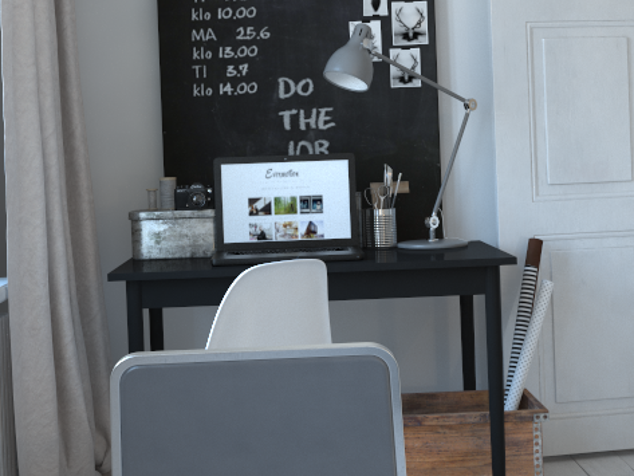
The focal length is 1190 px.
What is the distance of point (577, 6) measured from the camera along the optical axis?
398cm

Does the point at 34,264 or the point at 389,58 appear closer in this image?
the point at 34,264

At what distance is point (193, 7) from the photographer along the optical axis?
4.02 metres

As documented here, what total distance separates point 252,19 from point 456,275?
1210 mm

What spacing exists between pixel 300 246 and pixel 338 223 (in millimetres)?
139

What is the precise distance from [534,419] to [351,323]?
83cm

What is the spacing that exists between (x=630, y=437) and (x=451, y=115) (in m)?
1.26

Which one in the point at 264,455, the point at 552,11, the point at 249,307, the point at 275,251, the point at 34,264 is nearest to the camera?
the point at 264,455

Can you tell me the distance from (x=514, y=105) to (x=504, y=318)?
715mm

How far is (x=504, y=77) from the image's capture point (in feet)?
13.0

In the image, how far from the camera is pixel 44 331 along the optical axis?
336cm

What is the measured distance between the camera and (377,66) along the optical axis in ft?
13.3

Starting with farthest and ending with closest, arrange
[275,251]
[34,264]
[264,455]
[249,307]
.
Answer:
[275,251], [34,264], [249,307], [264,455]

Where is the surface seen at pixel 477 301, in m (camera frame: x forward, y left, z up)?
(4.18, -0.56, -0.22)

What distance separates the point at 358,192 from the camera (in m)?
3.92

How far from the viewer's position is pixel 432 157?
13.4 ft

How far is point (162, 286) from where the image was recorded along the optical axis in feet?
11.2

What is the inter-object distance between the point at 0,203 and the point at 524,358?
179 centimetres

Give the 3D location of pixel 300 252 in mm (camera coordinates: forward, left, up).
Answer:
(3552, 48, -43)

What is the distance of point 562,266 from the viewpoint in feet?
13.2

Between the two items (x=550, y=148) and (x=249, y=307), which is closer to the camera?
(x=249, y=307)

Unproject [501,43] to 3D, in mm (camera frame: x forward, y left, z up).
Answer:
(3942, -619, 650)

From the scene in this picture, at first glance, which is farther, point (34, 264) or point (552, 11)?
point (552, 11)
